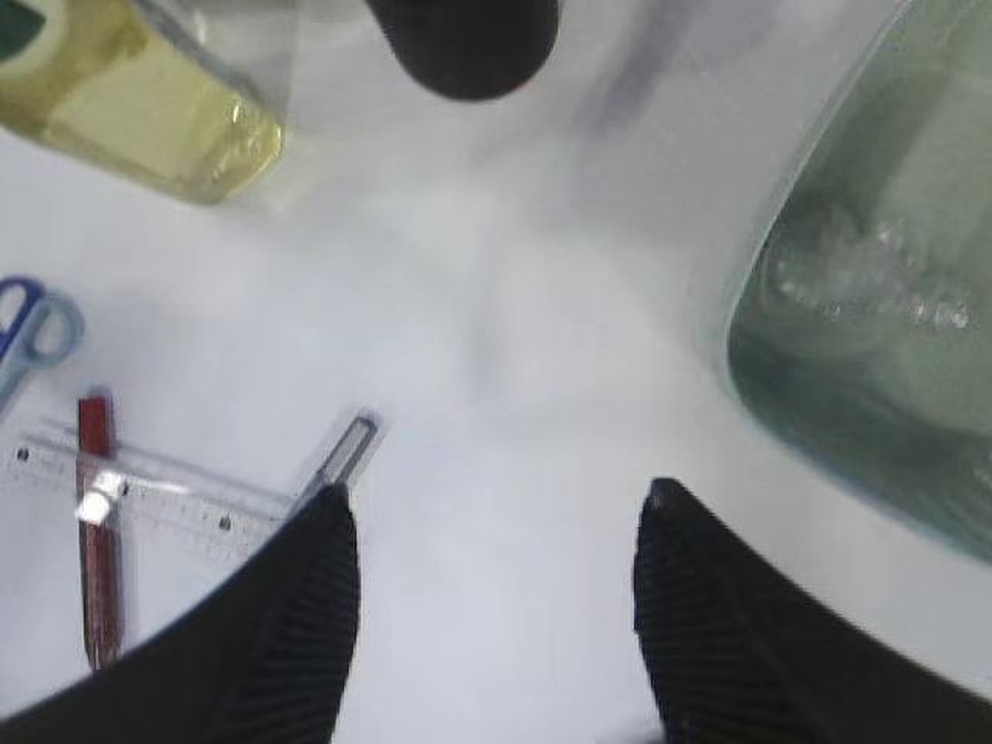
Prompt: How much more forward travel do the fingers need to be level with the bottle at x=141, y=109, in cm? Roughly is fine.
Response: 18 cm.

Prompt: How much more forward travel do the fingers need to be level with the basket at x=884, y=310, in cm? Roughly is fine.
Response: 20 cm.

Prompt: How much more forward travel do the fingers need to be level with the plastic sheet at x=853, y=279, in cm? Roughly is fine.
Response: 21 cm.

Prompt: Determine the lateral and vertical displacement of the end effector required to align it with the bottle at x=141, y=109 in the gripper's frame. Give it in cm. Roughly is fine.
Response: Left: 12 cm, up: 4 cm.

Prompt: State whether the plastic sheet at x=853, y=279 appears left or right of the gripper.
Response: Right.

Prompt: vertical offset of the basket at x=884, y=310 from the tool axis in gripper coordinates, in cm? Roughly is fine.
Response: Down: 5 cm.

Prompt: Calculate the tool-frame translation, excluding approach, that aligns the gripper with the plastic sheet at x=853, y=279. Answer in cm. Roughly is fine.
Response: Right: 16 cm, down: 4 cm.

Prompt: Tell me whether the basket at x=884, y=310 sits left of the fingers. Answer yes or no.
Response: No.

